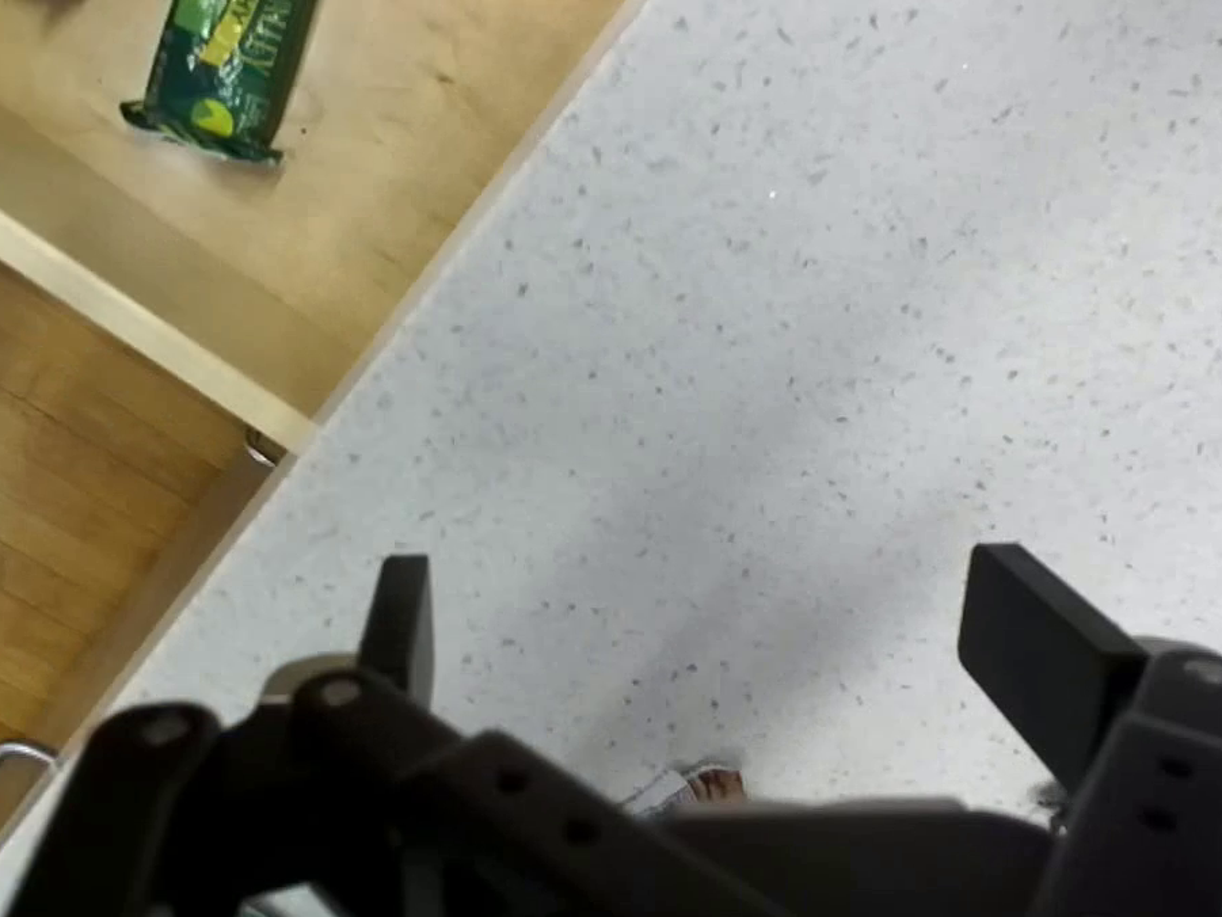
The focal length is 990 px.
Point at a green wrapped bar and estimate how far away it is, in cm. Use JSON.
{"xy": [229, 69], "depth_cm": 32.7}
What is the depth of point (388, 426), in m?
0.242
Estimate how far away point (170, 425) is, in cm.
112.6
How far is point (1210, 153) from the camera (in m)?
0.228
